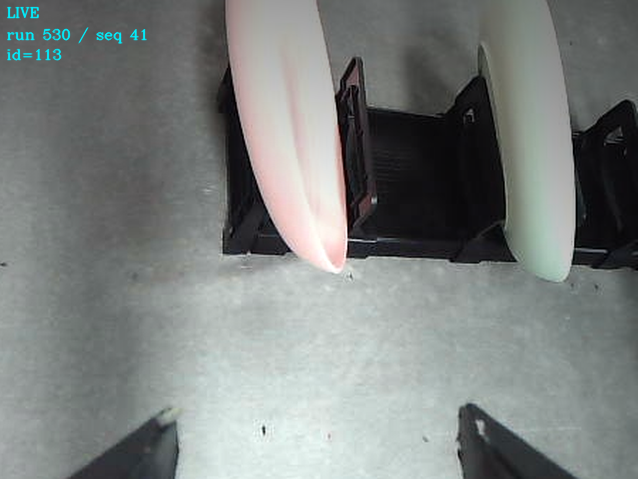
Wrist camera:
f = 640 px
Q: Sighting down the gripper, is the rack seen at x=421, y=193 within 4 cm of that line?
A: no
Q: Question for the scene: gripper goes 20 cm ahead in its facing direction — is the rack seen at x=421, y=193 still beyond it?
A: yes
